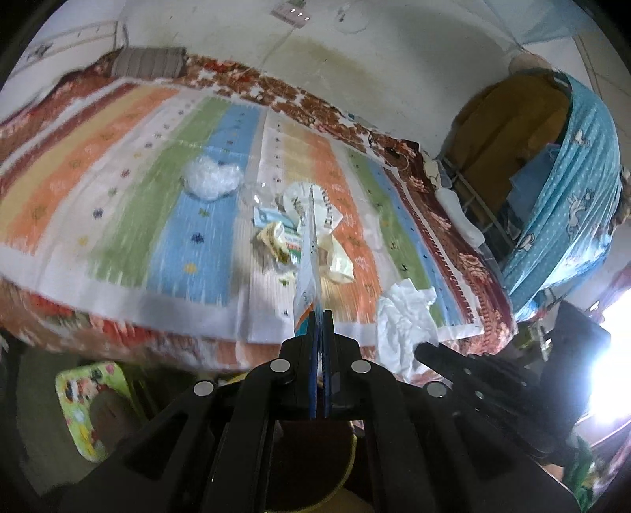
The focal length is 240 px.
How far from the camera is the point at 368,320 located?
1.384ft

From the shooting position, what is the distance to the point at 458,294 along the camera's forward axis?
65.2 centimetres

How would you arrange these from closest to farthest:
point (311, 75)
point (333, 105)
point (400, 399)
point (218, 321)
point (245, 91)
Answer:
1. point (400, 399)
2. point (218, 321)
3. point (245, 91)
4. point (311, 75)
5. point (333, 105)

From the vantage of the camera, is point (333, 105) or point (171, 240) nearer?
point (171, 240)

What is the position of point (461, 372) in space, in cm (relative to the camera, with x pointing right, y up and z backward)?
(10.7, -8.4, -14.5)

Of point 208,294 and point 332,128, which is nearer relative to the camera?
point 208,294

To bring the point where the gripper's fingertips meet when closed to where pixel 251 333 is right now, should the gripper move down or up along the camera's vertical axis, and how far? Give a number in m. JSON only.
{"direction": "down", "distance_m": 0.062}

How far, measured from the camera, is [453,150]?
1225 mm

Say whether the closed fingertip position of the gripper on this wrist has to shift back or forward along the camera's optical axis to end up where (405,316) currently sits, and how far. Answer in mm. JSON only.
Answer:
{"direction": "forward", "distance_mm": 69}

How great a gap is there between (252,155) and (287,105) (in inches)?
21.87

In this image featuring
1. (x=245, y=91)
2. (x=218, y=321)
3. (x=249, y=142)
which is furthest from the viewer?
(x=245, y=91)

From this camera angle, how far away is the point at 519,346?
200.3 cm

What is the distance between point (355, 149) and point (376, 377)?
3.569 ft

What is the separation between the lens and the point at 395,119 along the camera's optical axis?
3.876 ft

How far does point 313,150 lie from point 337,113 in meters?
0.516

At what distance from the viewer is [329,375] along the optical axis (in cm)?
7.8

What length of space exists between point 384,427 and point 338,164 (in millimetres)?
837

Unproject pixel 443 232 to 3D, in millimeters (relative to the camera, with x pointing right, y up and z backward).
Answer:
(530, 121, -936)

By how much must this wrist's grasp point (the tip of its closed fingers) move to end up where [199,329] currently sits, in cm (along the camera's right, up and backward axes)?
(-15.2, -5.2, -14.1)

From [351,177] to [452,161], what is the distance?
925 millimetres

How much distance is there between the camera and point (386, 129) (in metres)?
1.233

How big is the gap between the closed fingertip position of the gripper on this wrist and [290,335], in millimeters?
219

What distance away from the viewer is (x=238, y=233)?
0.393m

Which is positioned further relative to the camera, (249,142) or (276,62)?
(276,62)

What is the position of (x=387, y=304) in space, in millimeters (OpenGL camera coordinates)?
(61, -39, -208)

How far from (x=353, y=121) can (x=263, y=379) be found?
4.284 ft

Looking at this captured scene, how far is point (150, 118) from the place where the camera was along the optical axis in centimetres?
45.7
